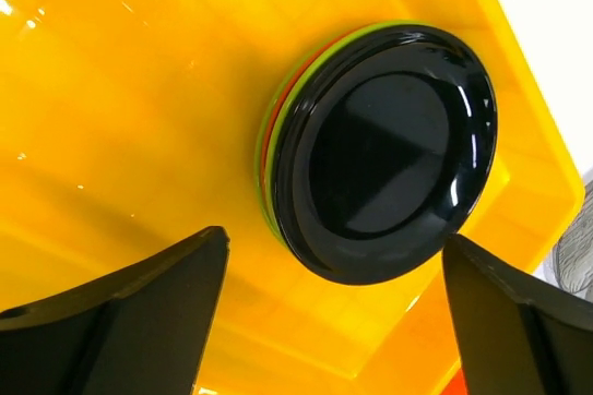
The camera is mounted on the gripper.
To slide the black plate at pixel (x=387, y=143) away from the centre of the photo, which side of it should you push on, left or right?
Answer:
left
Which half of the photo, right or left, would you crop off to keep the part of the black plate at pixel (x=387, y=143)?
Answer:
left
